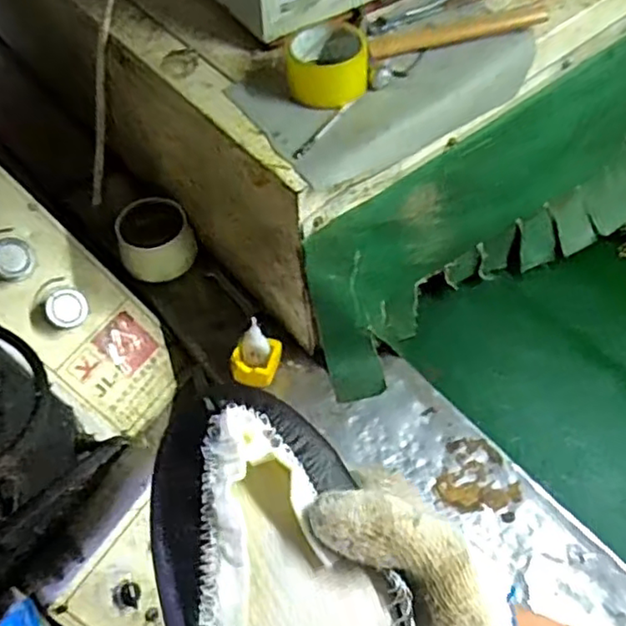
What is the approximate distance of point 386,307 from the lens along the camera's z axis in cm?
92.8

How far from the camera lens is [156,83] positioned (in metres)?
0.807

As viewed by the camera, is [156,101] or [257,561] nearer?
[257,561]

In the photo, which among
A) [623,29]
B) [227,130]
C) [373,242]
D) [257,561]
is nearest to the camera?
[257,561]

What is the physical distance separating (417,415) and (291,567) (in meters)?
0.659

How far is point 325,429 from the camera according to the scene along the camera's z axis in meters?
0.899

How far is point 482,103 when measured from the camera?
801 millimetres

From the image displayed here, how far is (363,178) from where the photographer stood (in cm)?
74.3

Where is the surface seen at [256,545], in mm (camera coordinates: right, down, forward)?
(-23, 95, 259)

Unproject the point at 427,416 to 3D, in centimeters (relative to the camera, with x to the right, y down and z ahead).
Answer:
(16.0, 14.5, 89.5)

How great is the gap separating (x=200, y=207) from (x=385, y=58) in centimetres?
34.3

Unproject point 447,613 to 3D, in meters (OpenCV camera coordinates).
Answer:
(0.058, 0.130, 0.275)

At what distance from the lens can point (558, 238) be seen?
3.441ft

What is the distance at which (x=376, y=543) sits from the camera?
25.9 centimetres

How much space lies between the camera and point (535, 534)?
80.2 cm

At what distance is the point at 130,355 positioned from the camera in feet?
3.228

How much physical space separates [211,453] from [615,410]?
0.867 meters

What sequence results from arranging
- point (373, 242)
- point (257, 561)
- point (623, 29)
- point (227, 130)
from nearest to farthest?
1. point (257, 561)
2. point (227, 130)
3. point (373, 242)
4. point (623, 29)

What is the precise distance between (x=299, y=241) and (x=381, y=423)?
0.992 ft

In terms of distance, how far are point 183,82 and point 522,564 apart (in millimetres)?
721

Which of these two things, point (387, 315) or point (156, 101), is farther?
point (387, 315)

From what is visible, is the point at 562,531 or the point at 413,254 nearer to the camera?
the point at 562,531

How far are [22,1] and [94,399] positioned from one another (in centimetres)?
75.8
